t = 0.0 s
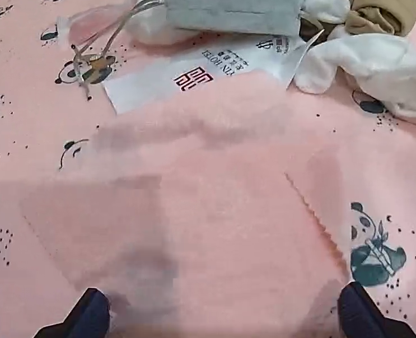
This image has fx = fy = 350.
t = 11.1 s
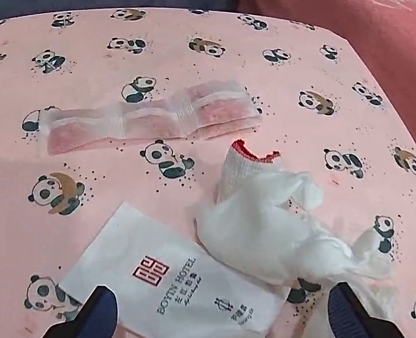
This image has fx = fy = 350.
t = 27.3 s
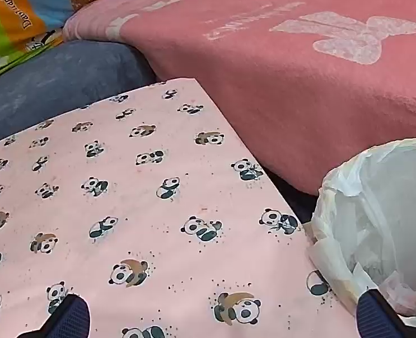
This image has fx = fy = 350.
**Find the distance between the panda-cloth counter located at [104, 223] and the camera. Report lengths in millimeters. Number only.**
338

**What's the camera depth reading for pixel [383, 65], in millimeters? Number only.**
428

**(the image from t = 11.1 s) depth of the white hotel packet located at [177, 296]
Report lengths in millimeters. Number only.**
173

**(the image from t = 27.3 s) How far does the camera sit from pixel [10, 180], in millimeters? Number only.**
436

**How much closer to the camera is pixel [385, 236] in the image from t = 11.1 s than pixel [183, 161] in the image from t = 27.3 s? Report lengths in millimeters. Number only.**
169

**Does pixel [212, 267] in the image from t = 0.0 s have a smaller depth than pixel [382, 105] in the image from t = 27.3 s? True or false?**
True

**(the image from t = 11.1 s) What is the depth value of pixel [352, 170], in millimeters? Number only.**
257

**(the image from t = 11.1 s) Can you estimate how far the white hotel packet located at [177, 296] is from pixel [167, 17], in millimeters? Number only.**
289

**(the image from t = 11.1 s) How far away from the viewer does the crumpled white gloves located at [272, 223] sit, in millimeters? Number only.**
168

